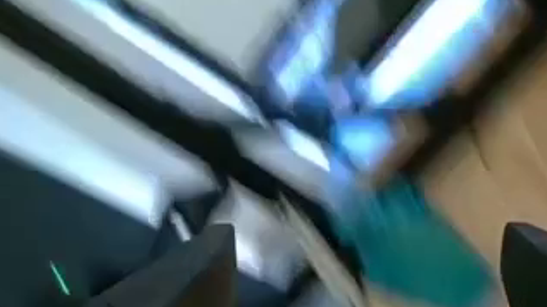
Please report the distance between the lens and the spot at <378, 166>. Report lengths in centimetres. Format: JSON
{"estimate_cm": 70.3}
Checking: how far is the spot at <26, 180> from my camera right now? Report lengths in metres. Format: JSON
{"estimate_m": 2.771}
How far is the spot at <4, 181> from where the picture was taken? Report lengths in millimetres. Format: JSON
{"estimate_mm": 2685}
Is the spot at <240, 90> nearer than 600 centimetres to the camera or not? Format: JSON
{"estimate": true}
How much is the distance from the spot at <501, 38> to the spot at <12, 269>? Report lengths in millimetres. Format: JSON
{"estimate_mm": 2223}
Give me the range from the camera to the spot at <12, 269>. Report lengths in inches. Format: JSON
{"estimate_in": 91.5}
